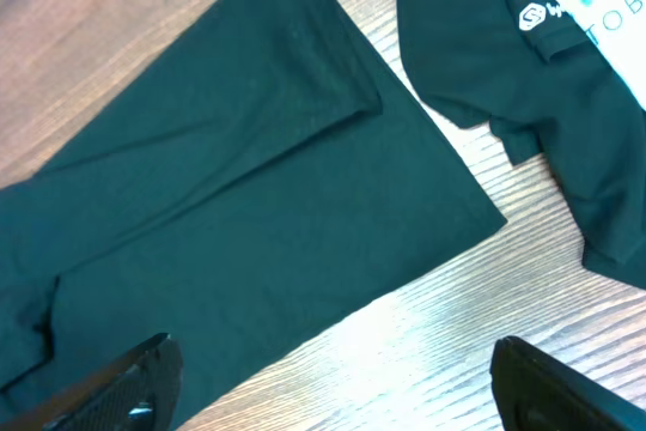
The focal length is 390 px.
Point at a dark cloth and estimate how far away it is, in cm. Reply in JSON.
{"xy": [262, 190], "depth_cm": 35.9}
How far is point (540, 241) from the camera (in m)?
0.30
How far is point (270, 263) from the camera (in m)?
0.36
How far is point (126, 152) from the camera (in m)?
0.39
